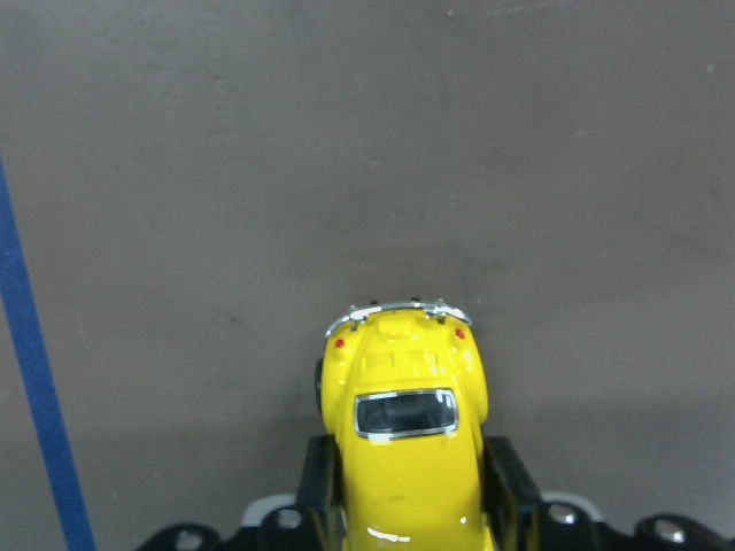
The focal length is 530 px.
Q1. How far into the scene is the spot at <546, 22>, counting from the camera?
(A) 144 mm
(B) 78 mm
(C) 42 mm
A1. (A) 144 mm

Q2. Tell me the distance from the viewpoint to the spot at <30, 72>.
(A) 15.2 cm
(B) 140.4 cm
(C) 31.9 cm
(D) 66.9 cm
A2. (A) 15.2 cm

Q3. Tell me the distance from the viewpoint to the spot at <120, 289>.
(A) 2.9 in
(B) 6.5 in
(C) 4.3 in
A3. (B) 6.5 in

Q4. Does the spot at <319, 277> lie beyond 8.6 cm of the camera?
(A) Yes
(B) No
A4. (A) Yes

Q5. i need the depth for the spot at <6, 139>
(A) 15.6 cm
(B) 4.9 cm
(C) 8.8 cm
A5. (A) 15.6 cm

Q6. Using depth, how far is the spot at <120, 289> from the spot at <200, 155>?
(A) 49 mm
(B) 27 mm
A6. (A) 49 mm

